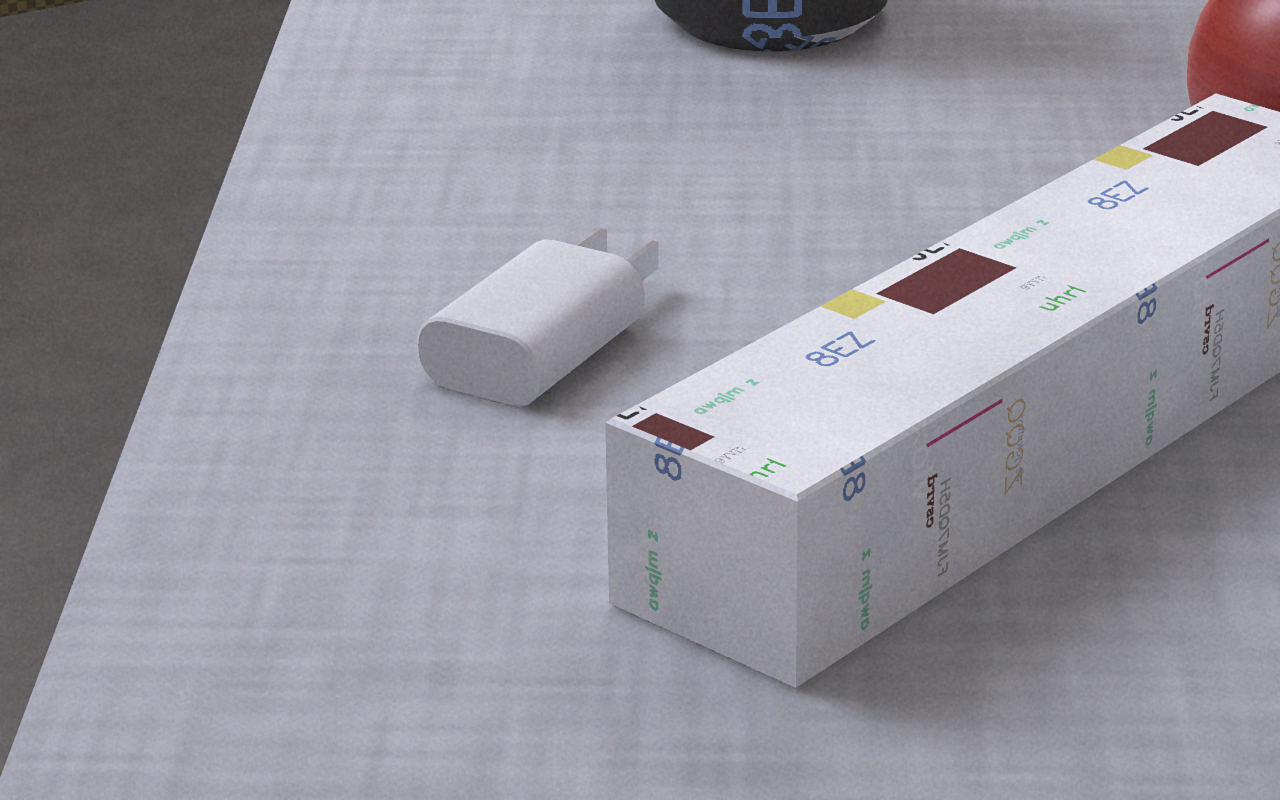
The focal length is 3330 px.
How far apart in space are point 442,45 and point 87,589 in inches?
10.60

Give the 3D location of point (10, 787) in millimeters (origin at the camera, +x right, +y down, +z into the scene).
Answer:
(-104, 64, 550)

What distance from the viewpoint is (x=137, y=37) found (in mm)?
3170

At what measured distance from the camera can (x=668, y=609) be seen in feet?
1.927

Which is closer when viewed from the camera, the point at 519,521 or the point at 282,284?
the point at 519,521

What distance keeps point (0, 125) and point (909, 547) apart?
249.2 centimetres

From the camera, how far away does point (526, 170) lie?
77.0 centimetres

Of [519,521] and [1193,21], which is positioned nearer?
[519,521]

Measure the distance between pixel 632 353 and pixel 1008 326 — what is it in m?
0.103

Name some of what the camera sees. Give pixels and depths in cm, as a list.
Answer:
- plug (535, 319): 66.5 cm

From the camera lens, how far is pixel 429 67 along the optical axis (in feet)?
2.712

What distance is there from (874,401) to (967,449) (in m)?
0.020

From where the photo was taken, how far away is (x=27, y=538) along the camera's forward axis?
233.0 centimetres

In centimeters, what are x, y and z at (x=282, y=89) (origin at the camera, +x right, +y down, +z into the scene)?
(-8.7, -7.6, 81.5)

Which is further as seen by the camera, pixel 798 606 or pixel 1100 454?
pixel 1100 454

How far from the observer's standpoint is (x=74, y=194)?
284.9 cm

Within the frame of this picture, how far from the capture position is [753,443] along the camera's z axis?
57.1cm

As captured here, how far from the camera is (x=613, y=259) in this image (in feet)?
2.260
